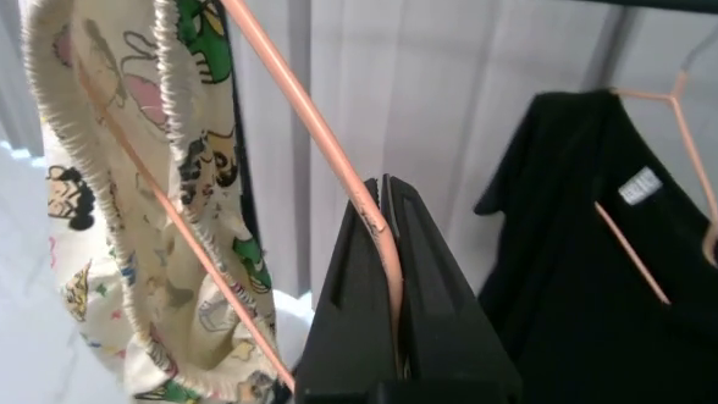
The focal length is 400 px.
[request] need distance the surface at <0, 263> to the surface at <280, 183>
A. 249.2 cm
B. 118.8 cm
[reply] B. 118.8 cm
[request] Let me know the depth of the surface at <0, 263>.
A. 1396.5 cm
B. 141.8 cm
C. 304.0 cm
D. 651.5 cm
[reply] B. 141.8 cm
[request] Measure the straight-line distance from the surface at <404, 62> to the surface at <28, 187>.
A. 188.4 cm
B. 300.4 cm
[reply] A. 188.4 cm
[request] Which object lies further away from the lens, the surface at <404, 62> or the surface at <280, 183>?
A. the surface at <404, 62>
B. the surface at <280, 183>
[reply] B. the surface at <280, 183>
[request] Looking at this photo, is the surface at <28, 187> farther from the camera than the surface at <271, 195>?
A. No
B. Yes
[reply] B. Yes
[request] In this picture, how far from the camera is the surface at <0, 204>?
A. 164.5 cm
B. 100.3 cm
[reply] A. 164.5 cm
